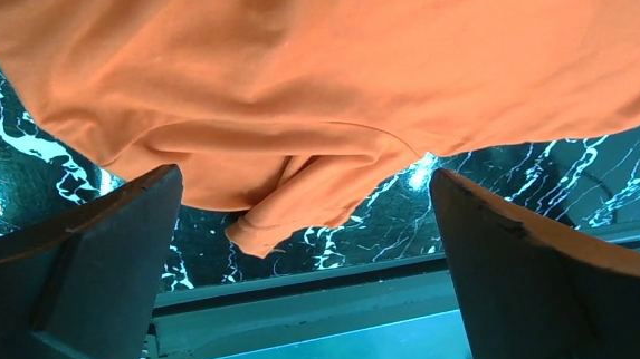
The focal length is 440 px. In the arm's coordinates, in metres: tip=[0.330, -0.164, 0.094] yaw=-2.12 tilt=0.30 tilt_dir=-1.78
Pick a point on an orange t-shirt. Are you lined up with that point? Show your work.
Orange t-shirt: pixel (286, 21)
Spot straight below the gripper: (262, 49)
Gap right in the image: about 0.012 m
Gap up in the image: about 0.013 m
Image right, in the arm's axes = (cos(yaw), sin(yaw)) = (cos(-2.12), sin(-2.12)) = (-0.522, -0.853)
Image up, in the arm's axes = (-sin(yaw), cos(yaw)) = (0.853, -0.522)
Move = gap right * image right + gap up * image up = 0.012 * (-0.522, -0.853) + 0.013 * (0.853, -0.522) = (0.005, -0.017) m
Goal = tip + move = (0.330, -0.164) + (0.005, -0.017) = (0.335, -0.181) m
Length of the move = sqrt(0.005^2 + (-0.017)^2) = 0.018 m
Lined up (within 0.02 m)? 0.018 < 0.02, so yes
